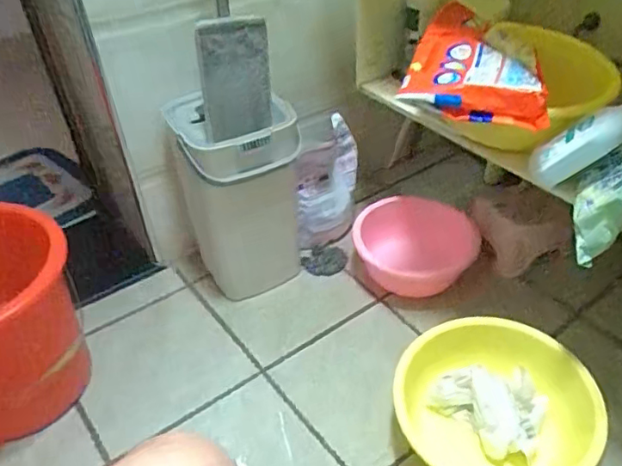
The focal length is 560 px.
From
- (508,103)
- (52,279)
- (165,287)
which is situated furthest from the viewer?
(165,287)

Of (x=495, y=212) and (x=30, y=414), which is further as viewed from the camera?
(x=495, y=212)

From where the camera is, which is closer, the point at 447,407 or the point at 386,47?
the point at 447,407

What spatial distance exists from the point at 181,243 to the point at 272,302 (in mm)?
310

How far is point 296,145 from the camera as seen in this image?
39.19 inches

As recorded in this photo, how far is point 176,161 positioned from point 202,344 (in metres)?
0.371

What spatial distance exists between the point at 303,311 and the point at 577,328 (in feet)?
1.841

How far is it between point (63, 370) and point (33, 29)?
0.774 meters

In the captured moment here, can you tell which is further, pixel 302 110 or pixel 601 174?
pixel 302 110

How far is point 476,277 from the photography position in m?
1.274

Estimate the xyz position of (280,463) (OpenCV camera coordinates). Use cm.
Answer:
(-5.1, 38.1, 90.8)

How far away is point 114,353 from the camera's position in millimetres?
1111

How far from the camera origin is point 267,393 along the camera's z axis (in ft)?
3.346

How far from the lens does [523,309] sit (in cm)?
123.1

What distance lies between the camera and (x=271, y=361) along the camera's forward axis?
1085 millimetres

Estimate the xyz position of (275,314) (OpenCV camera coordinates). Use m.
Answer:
(-0.073, 0.170, 1.167)

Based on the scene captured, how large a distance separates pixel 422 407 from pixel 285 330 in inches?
12.93

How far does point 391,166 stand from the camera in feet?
4.997

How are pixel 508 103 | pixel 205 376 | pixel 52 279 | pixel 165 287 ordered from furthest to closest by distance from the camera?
pixel 165 287
pixel 205 376
pixel 52 279
pixel 508 103

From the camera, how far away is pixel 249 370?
106.3cm

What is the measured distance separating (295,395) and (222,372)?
0.152 meters

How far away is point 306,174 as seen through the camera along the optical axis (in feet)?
4.042

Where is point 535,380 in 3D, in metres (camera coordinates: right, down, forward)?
(0.388, 0.254, 0.927)
